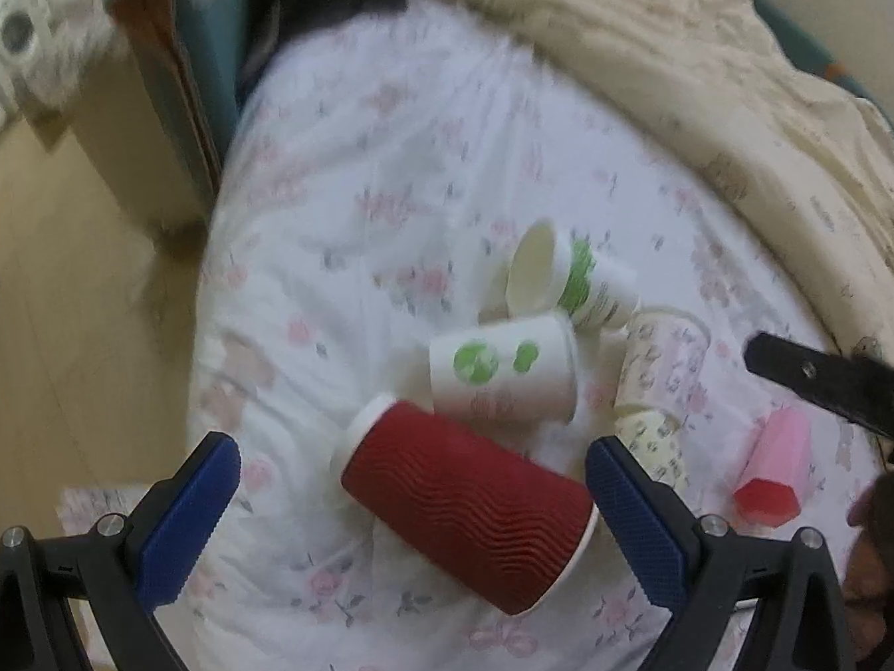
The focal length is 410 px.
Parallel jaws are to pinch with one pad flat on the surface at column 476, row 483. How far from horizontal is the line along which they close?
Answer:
71 degrees
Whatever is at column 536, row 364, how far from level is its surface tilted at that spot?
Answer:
21 degrees
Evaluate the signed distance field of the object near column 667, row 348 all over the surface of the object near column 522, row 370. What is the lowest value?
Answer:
48 mm
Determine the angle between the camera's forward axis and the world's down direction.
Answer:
26 degrees
